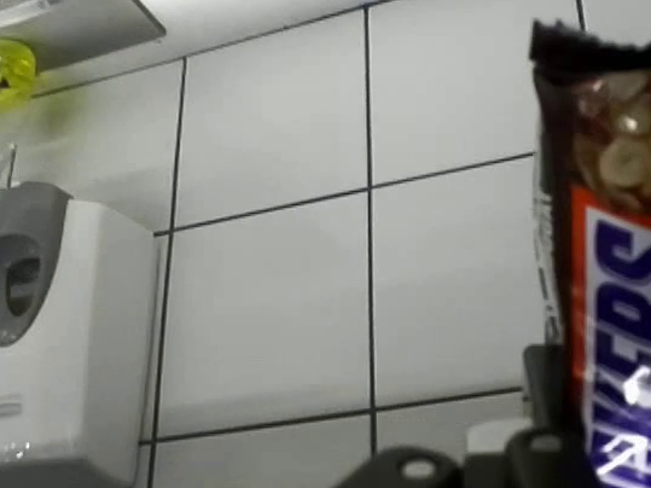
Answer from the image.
Along the viewing direction, how far away is point 634,454 in cm? Answer: That's 14.3 centimeters.
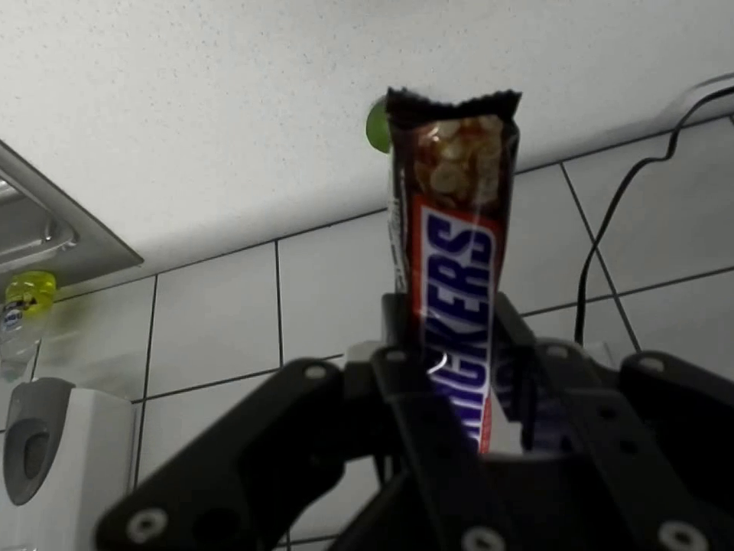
Along the viewing direction, how far away is point 152,457 in cm? Answer: That's 69.4 centimeters.
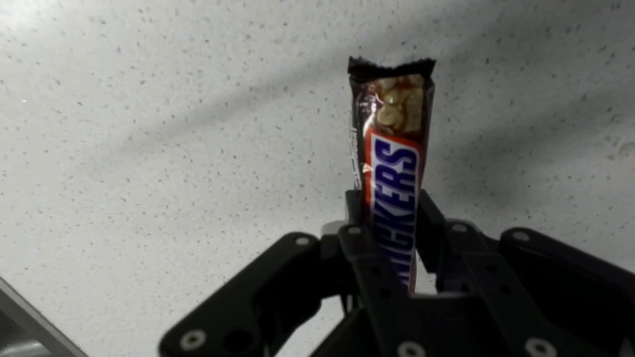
Along the viewing direction, how far away is point 33,89 in cm? Answer: That's 24.0 centimeters.
